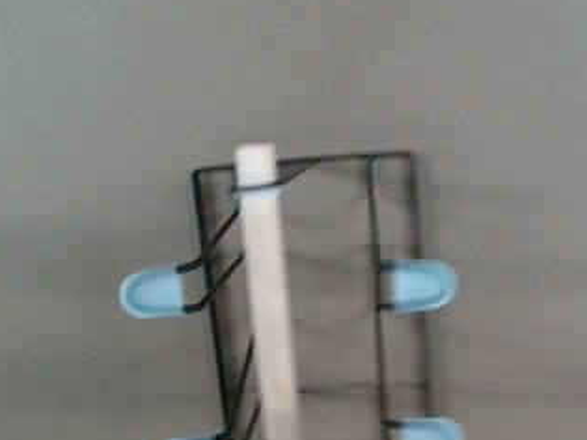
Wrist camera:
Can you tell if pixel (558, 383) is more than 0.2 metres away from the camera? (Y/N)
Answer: Y.
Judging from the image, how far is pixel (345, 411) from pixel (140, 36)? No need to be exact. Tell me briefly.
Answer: Best guess: 0.26 metres.
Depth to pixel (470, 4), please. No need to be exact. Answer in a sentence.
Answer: It's 0.41 metres away.
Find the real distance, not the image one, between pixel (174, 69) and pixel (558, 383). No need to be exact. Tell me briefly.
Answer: 0.30 metres or so.
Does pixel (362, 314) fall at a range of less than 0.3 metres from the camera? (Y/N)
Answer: N.
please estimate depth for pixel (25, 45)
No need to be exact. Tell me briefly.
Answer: 0.44 metres, roughly.
